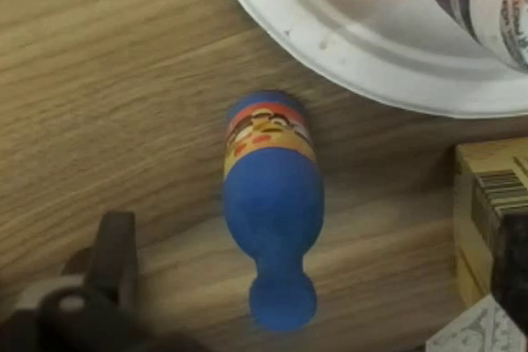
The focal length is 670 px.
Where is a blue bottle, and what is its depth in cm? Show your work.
Location: (275, 205)
Endpoints: (222, 211), (324, 211)
Size in the image = 324 - 222 = 102 px
Physical size: about 3.1 cm
Depth = focal length * physical size / size in the image = 670 * 3.1 / 102 = 20.4 cm
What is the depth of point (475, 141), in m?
0.266
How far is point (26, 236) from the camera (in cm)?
30.1
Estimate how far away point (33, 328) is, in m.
0.113
